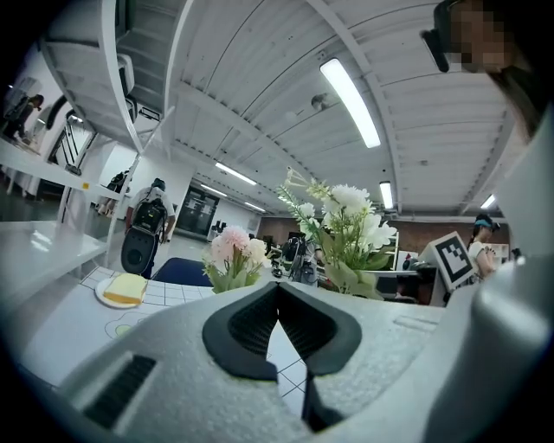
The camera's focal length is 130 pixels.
true distance pixel <264, 163> to pixel <222, 125> = 1.35 metres.
farther of pixel <264, 163> and pixel <348, 252> = Pixel <264, 163>.
depth reading for pixel <232, 123> = 1.88 metres.
camera depth of pixel <217, 272> = 0.25 metres.
nearer item, pixel <222, 125> vs pixel <188, 213> = Pixel <222, 125>.
